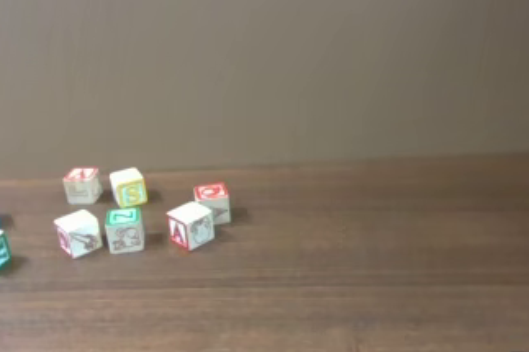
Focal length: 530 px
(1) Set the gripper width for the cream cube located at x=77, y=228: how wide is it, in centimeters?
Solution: 3.5
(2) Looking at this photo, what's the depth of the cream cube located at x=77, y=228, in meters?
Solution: 0.467
